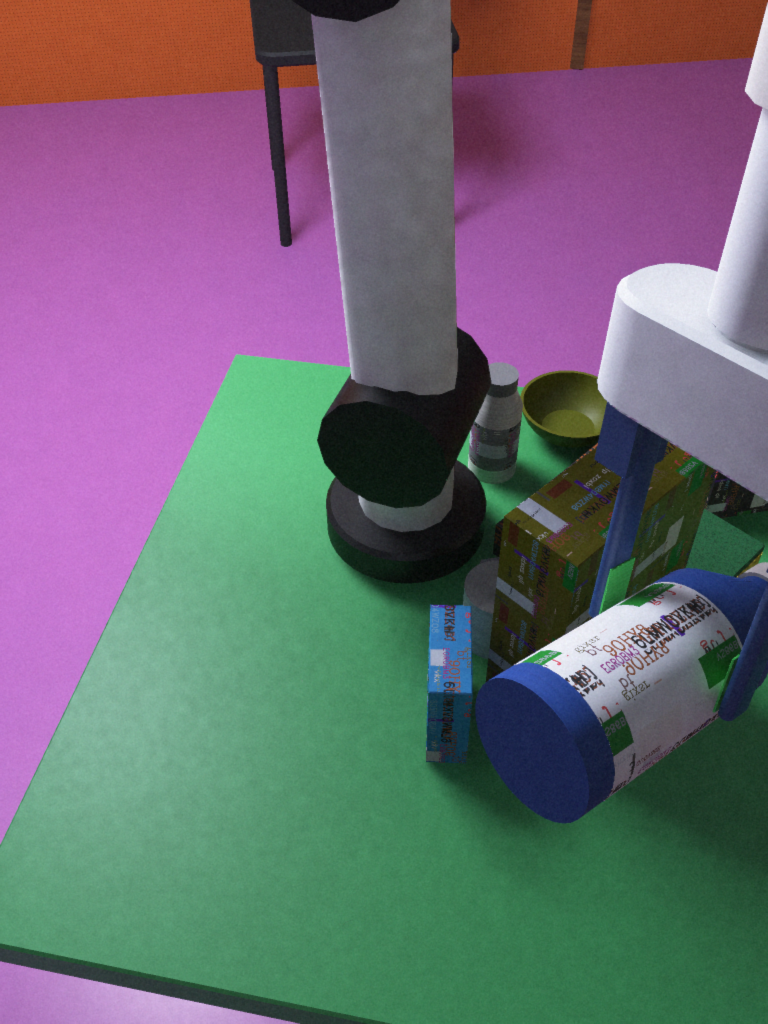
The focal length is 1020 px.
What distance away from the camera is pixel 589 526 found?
593mm

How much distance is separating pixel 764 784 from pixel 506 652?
0.198 meters

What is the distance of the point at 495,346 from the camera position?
7.138ft

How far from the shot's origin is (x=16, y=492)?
188.1 cm

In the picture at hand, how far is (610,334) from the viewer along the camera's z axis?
0.394m

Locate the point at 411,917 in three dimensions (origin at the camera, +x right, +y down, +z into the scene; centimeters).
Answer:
(1.7, 25.1, 62.9)

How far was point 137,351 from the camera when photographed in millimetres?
2175

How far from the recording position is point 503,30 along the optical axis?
303.7 centimetres

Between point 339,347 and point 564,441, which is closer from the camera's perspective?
point 564,441

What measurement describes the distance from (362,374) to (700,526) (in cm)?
29.8

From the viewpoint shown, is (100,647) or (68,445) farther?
(68,445)

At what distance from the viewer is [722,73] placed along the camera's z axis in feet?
10.235

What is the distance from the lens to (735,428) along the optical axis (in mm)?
357

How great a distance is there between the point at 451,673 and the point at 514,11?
285.3 centimetres

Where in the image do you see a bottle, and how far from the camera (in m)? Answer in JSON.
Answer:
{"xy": [497, 428], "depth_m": 0.847}

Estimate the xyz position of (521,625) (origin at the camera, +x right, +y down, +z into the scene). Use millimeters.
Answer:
(88, 72, 649)

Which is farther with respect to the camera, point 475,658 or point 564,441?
point 564,441

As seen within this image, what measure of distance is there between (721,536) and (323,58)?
462 millimetres
